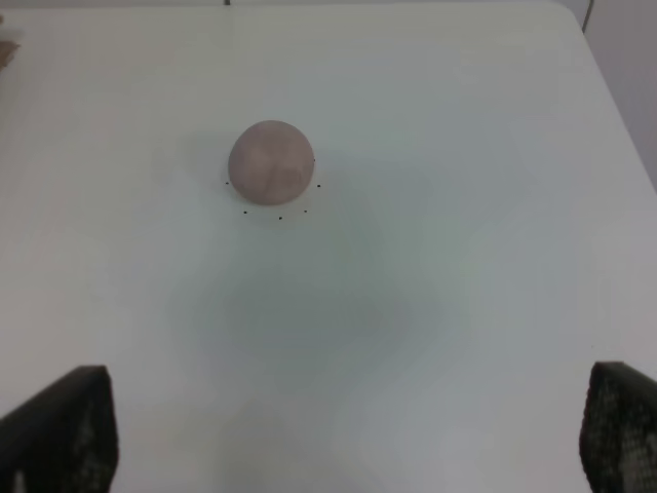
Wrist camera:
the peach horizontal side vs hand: left
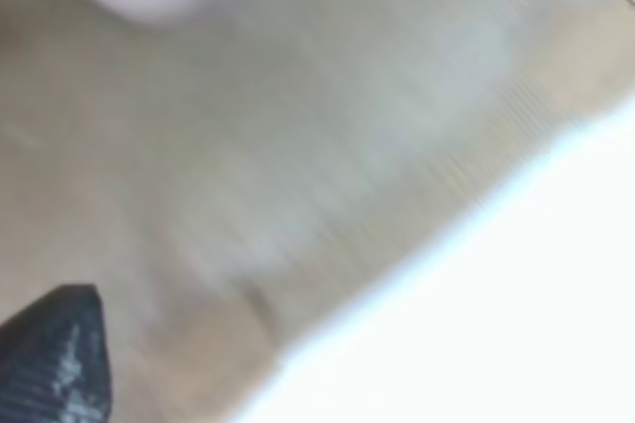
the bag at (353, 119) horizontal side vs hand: left
